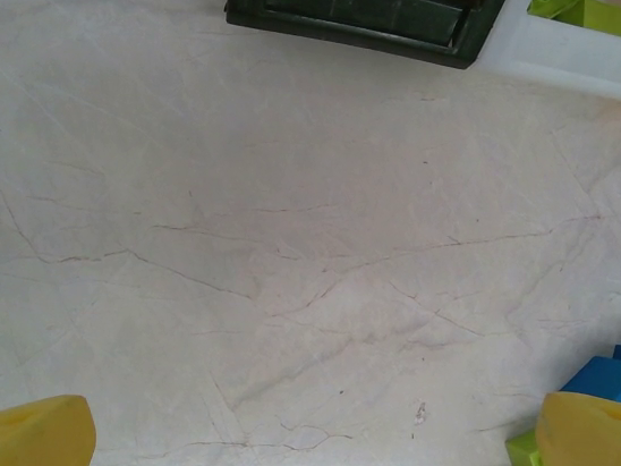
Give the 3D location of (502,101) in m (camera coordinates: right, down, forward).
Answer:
(0.110, -0.075, 0.257)

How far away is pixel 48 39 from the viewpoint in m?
0.202

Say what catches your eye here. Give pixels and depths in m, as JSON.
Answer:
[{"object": "green brick", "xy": [533, 465], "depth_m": 0.215}, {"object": "blue brick", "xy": [618, 378], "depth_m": 0.227}]

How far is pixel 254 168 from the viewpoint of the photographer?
0.217 m

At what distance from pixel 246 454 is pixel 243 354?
45mm

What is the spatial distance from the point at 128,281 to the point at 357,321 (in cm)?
10.9

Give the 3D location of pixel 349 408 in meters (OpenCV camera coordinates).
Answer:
(0.019, 0.086, 0.214)

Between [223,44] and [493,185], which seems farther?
[493,185]

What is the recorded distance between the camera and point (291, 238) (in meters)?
0.217

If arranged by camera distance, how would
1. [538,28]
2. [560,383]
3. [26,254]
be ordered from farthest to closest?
1. [560,383]
2. [538,28]
3. [26,254]

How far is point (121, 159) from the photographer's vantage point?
203 millimetres

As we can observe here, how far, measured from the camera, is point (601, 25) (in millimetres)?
236

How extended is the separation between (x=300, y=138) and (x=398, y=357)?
0.121m

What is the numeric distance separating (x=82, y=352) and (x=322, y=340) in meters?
0.107

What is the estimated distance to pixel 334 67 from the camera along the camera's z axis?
0.234 metres

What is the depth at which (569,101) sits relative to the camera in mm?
268

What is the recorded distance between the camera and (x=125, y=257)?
198mm

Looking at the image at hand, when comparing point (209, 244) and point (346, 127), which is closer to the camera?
point (209, 244)
